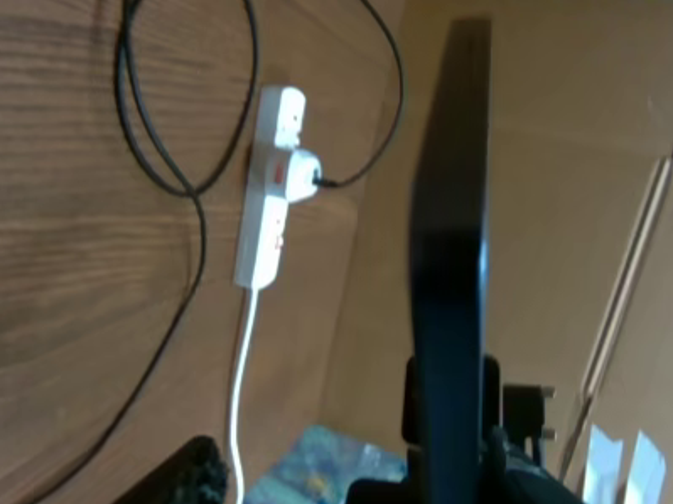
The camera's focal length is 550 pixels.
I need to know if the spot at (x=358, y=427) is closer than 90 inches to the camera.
yep
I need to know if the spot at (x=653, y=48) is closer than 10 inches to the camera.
nope
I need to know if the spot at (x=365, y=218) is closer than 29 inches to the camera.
nope
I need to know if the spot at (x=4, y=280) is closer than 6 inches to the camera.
nope
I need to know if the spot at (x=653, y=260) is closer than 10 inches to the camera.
nope
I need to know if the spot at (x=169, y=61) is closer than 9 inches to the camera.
nope
